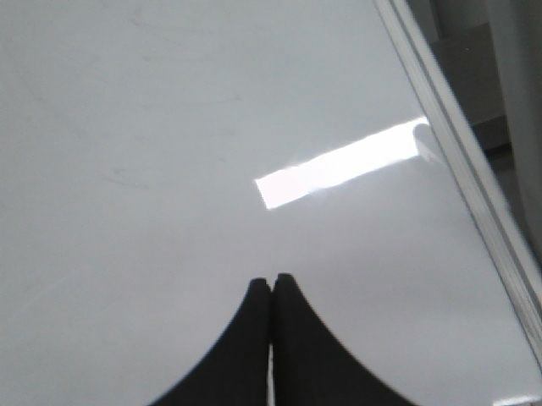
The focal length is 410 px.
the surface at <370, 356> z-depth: 0.243 meters
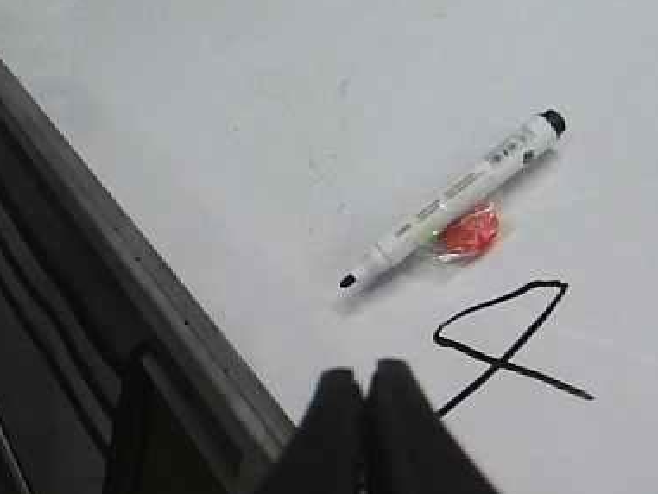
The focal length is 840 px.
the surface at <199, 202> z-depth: 0.496 meters
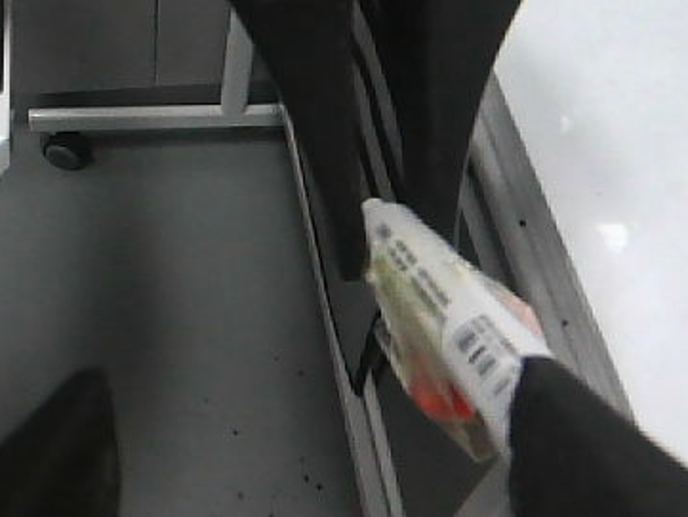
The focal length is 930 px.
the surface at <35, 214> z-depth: 1.329 meters
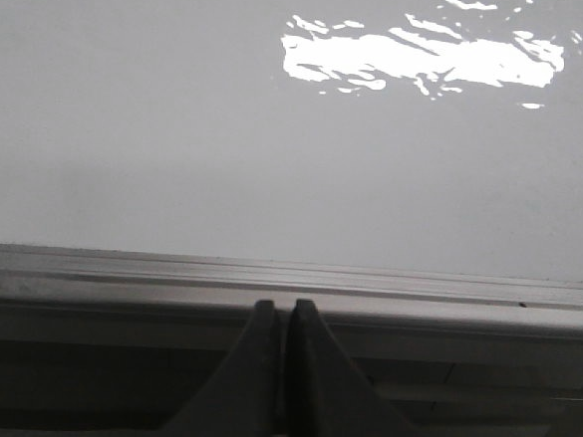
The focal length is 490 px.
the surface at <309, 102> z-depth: 0.265 meters
